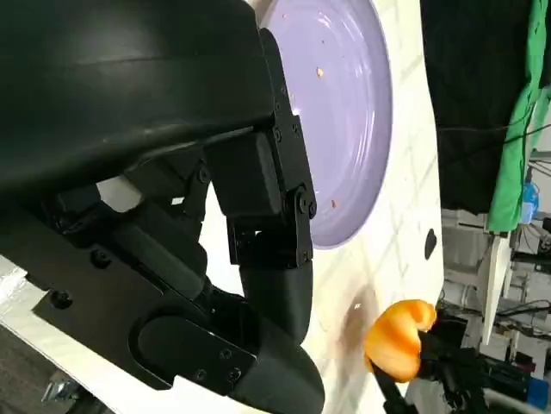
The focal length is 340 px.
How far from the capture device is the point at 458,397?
0.33 metres

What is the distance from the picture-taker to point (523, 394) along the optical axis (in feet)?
1.14

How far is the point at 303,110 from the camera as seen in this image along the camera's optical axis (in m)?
0.25

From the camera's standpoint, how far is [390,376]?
13.94 inches

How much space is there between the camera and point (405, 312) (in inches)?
14.22

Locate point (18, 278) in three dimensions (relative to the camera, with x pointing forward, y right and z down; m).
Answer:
(0.134, -0.105, 0.028)

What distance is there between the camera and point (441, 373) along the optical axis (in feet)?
1.13

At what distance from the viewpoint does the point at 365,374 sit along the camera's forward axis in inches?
17.87

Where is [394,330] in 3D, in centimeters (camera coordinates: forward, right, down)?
(35.2, 11.9, 12.8)

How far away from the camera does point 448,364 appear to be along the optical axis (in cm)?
34.1

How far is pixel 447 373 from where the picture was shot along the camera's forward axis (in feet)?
1.11

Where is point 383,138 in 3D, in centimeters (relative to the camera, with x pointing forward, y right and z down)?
(32.8, 10.0, -6.8)
